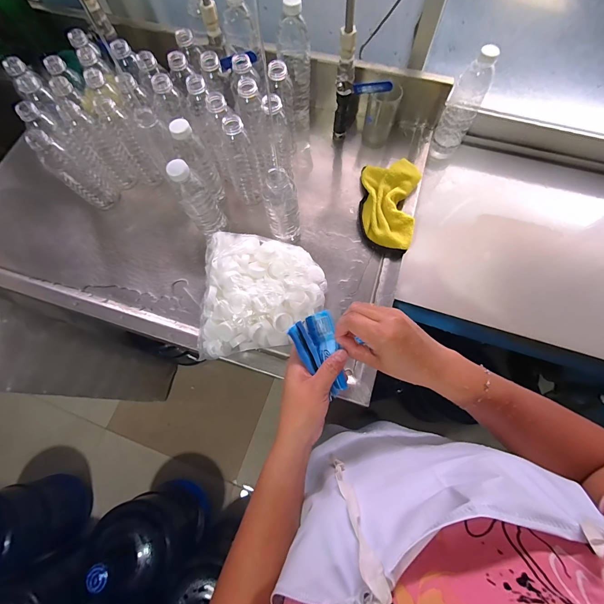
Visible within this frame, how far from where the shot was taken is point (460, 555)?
0.209 meters

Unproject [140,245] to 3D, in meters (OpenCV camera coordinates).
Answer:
(-0.325, -0.115, 0.624)

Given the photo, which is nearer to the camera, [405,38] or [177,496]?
[405,38]

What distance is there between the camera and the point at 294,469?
1.080 ft

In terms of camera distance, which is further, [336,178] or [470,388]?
[336,178]

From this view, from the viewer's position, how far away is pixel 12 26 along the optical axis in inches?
27.81

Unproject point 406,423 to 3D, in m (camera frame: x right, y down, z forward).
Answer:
(0.428, 0.497, 1.276)

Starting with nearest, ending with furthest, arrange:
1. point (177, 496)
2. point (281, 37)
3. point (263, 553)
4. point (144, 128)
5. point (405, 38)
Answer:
point (263, 553), point (144, 128), point (281, 37), point (405, 38), point (177, 496)

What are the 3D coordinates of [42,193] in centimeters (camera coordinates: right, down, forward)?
(-55.0, -23.1, 65.6)

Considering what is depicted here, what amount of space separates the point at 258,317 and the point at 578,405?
4.467 feet

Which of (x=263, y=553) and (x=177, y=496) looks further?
(x=177, y=496)

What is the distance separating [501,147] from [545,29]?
21.1 cm

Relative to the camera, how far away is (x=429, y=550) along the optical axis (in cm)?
21.6

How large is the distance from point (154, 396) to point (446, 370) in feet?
4.131

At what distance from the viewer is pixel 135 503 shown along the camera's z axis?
3.110ft

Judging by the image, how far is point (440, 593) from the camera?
0.625ft

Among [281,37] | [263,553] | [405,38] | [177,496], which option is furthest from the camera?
[177,496]

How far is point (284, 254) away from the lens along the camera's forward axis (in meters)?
0.512

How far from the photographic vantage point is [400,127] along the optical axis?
0.684 meters

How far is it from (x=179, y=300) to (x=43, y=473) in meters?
1.308

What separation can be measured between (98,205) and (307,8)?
1.889 feet

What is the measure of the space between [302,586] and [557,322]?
62.3cm

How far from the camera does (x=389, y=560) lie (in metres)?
0.209
